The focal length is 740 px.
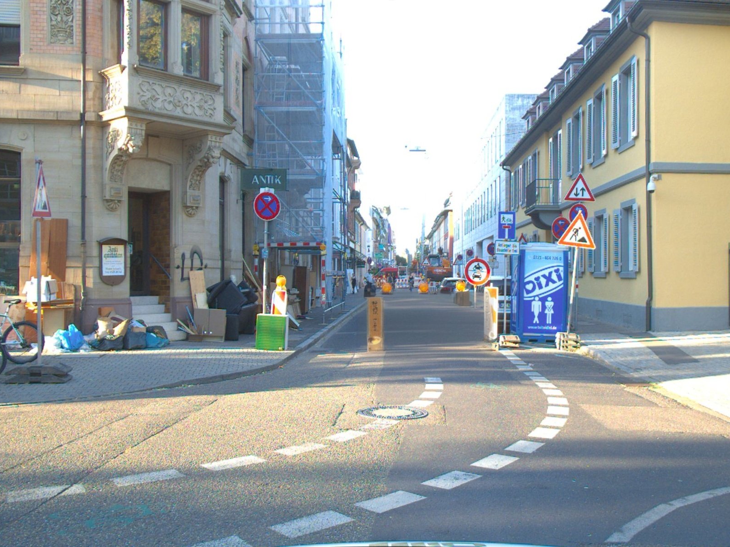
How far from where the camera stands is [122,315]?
52.2 feet

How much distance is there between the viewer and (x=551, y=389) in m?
10.1

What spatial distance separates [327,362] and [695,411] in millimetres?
6771

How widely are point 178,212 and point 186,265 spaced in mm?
1168

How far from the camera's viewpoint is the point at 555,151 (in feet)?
105

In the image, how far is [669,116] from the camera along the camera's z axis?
1858 cm

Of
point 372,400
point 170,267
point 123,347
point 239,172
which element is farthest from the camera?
point 239,172

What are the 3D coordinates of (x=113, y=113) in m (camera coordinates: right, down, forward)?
(-5.07, -3.09, 15.04)

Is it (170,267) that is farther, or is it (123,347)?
(170,267)

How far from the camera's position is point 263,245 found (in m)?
22.8

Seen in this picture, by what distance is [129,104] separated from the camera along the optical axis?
49.5 ft

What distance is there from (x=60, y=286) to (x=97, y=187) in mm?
2084

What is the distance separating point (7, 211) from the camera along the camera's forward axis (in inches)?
803

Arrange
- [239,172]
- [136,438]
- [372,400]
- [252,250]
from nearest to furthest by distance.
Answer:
1. [136,438]
2. [372,400]
3. [239,172]
4. [252,250]

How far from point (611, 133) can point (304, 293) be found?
40.6 ft

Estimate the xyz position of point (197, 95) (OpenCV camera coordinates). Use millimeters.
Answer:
(-3656, -3713, 16218)

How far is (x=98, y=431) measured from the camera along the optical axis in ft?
24.3

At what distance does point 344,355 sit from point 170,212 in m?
5.46

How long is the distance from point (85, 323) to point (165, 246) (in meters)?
2.70

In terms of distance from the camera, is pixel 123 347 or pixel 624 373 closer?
pixel 624 373

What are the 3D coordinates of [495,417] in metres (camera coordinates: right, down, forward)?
(1.42, 1.49, 7.98)

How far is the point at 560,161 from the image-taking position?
3048cm

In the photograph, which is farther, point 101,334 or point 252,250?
point 252,250
